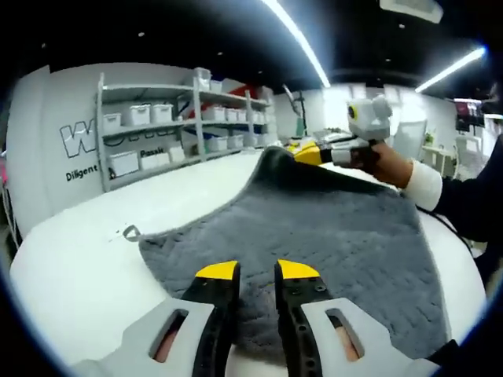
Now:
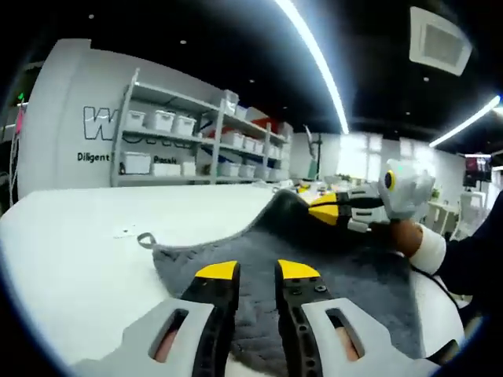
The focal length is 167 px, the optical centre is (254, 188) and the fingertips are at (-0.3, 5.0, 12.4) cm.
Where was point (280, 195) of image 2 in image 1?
[267, 153]
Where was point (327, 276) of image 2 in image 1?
[328, 236]
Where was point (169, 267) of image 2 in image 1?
[157, 255]
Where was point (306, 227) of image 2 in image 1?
[297, 179]
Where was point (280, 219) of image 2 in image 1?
[271, 178]
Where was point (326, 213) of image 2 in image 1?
[309, 152]
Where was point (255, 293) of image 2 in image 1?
[247, 265]
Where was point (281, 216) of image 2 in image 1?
[271, 174]
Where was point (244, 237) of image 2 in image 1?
[235, 206]
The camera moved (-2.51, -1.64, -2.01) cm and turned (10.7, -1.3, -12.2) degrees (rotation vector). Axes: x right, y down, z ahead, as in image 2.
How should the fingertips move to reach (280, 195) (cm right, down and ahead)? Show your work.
Same point in image 1: (267, 153)
Lens distortion: small
With the camera's turn undone = (267, 153) rotated by (-10.7, 1.3, 12.2) degrees = (274, 188)
Disparity in y = 188 - 195 = -7 px, too small to triangulate
Estimated depth: about 27.0 cm
Right of the camera = (x - centre x) * depth / focal length = (280 - 254) * 27.0 / 167 = 4.2 cm
Down from the camera = (y - centre y) * depth / focal length = (195 - 188) * 27.0 / 167 = 1.1 cm
From the fingertips = (right, down, depth) - fingertips = (4.2, 1.1, 27.0) - (-0.3, 5.0, 12.4) = (4.5, -3.9, 14.6) cm
If I closed now, would that point be between the fingertips? no
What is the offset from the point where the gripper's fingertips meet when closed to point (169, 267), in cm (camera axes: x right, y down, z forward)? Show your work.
Same point in image 1: (157, 255)
Lens distortion: too large to triangulate
Estimated depth: about 17.0 cm
Right of the camera: about -10.5 cm
Down from the camera: about 9.8 cm
From the fingertips = (right, down, depth) - fingertips = (-10.5, 9.8, 17.0) - (-0.3, 5.0, 12.4) = (-10.2, 4.8, 4.6) cm
If I closed now, would that point be between the fingertips? no
